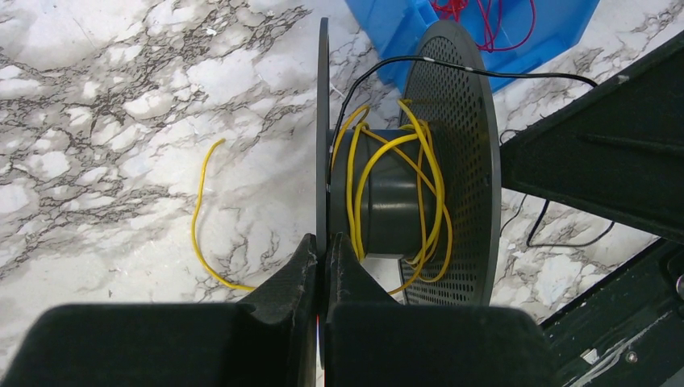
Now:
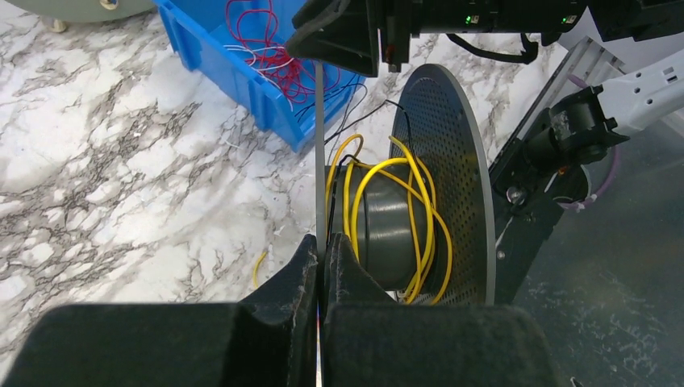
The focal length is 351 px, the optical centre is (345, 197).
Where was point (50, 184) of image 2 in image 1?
[82, 70]
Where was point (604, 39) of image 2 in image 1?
out of view
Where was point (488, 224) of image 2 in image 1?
moved
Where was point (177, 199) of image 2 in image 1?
[240, 145]
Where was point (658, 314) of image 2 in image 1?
out of view
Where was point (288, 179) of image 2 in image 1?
hidden
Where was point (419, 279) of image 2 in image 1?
moved
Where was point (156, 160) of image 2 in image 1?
[227, 80]
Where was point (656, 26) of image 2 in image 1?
moved
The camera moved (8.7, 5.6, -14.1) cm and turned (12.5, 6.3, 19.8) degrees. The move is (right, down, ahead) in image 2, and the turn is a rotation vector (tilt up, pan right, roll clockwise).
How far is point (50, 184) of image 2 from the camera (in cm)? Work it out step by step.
In image 1: (82, 70)
Lens distortion: small
Without the rotation = (82, 70) rotated by (-12.5, -6.3, -19.8) degrees = (8, 250)
Shift in y = 250 - 184 = 66 px
Pixels from centre = 250 - 197 = 53 px
Depth = (focal length × move down - pixels from centre × move ahead) / shift = (351 × 5.6 - 53 × (-14.1)) / 66 = (1965.6 - (-747.3)) / 66 = 2712.9 / 66 = 41.1 cm
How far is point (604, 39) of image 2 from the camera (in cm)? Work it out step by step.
In image 1: out of view, so can't triangulate
Depth by eye ≈ 22.9 cm
